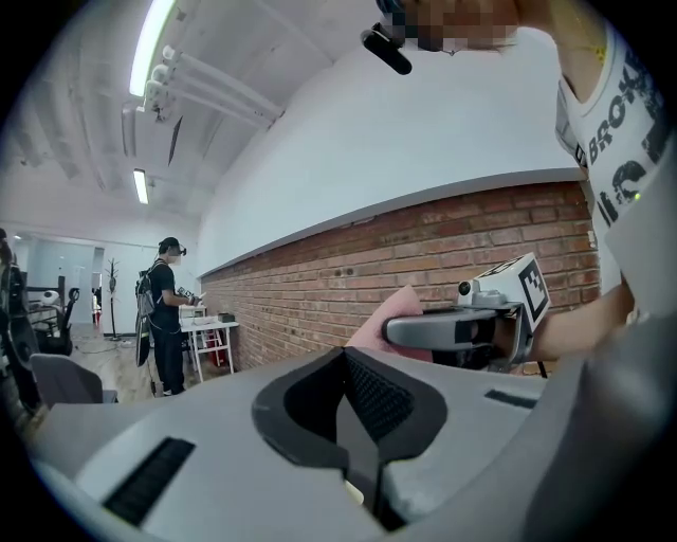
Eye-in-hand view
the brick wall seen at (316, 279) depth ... 0.908 meters.
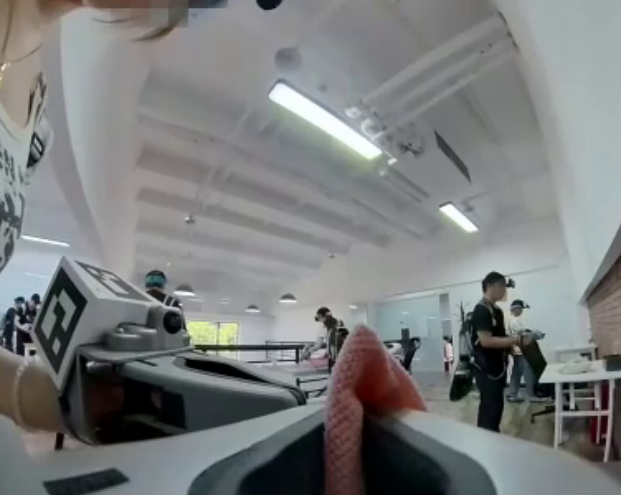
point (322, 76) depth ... 2.124 meters.
